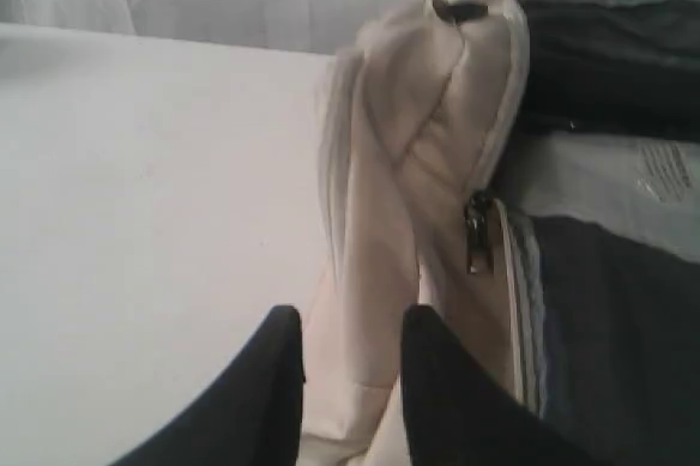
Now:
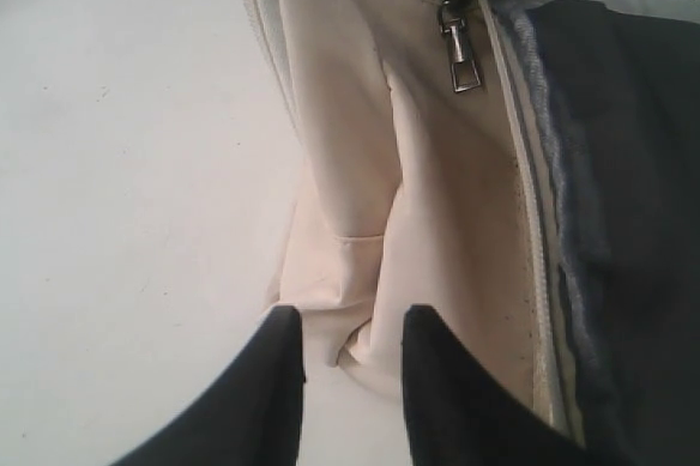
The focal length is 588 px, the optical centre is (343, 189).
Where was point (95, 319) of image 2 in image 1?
[113, 393]
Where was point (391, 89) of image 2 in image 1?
[420, 276]
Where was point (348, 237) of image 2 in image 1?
[360, 385]
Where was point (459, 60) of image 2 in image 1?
[475, 248]
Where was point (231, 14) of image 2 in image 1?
[274, 117]
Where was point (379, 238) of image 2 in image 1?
[386, 391]
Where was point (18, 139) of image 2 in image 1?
[67, 202]
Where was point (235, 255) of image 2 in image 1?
hidden
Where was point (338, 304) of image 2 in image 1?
[339, 438]
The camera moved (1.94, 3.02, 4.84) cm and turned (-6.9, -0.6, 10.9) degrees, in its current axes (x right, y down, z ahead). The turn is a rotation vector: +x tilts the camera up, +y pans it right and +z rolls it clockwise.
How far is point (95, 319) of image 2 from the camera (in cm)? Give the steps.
Same point in image 1: (113, 393)
Lens distortion: small
With the camera's turn undone = (113, 393) rotated by (6.9, 0.6, -10.9) degrees = (163, 353)
Disparity in x = 163 - 95 = 68 px
Pixels from centre = 163 - 343 = -180 px
Depth = (focal length * move right - pixels from centre * move ahead) / disparity = (588 * 1.94 - (-180) * 4.84) / 68 = (1140.72 - (-871.2)) / 68 = 2011.92 / 68 = 29.6 cm
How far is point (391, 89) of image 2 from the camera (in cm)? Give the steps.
Same point in image 1: (420, 276)
Lens distortion: small
With the camera's turn undone = (420, 276) rotated by (6.9, 0.6, -10.9) degrees = (434, 189)
Disparity in y = 189 - 89 = 100 px
Pixels from centre = 189 - 189 = 0 px
Depth = (focal length * move down - pixels from centre * move ahead) / disparity = (588 * 3.02 - 0 * 4.84) / 100 = (1775.76 - 0) / 100 = 1775.76 / 100 = 17.8 cm
